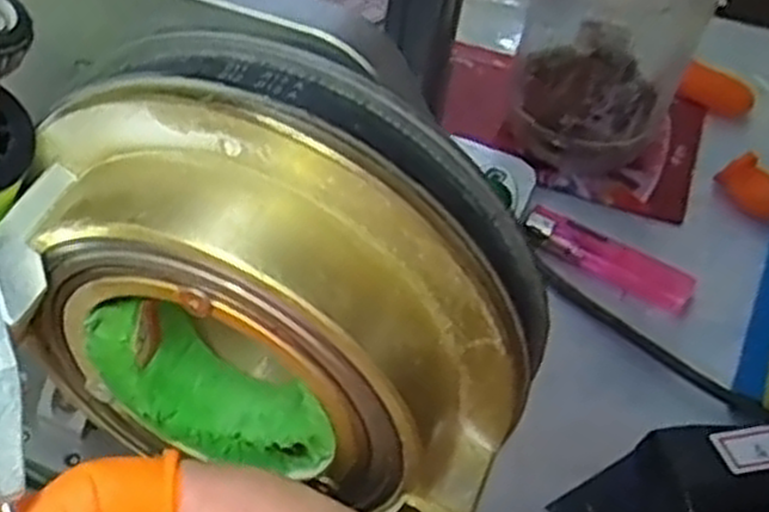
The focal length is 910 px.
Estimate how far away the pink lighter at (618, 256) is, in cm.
40.3
